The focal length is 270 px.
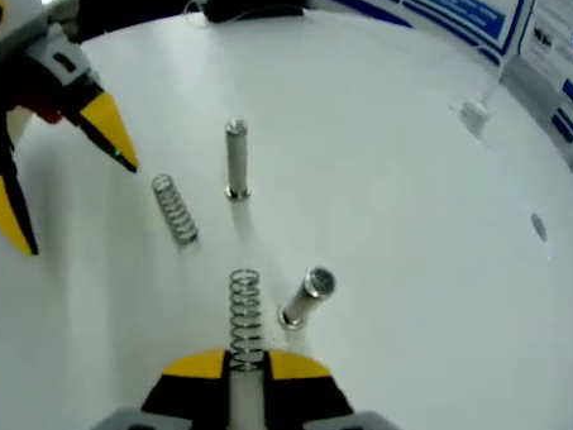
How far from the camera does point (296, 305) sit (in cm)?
10.7

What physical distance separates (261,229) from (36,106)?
7.61 inches

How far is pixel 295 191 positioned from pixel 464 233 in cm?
15.1

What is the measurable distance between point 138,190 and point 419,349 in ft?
0.72

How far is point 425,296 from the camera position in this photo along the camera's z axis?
0.511 ft

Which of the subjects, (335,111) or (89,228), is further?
(335,111)

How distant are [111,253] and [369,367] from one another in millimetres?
171

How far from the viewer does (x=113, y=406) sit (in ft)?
0.30

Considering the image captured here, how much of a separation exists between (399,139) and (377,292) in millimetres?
163

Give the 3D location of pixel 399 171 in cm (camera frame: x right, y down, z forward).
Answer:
(10.0, -3.8, 21.8)

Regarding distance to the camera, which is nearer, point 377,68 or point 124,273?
point 124,273

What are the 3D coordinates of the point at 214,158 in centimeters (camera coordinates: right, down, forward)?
(-5.5, -4.4, 19.7)

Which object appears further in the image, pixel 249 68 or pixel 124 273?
pixel 249 68

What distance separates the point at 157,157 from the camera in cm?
19.1

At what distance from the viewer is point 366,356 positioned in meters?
0.13

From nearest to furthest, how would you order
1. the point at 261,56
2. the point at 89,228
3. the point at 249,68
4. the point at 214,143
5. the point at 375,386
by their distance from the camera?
the point at 375,386 < the point at 89,228 < the point at 214,143 < the point at 249,68 < the point at 261,56

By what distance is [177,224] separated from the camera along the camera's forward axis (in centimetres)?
15.3

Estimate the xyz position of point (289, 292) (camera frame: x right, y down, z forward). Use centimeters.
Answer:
(0.2, 4.4, 14.6)

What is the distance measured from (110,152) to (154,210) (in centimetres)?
5.6

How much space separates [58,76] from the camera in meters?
0.09

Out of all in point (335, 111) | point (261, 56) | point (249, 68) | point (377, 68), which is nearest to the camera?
point (335, 111)

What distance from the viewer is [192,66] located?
287mm

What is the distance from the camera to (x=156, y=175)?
0.593ft
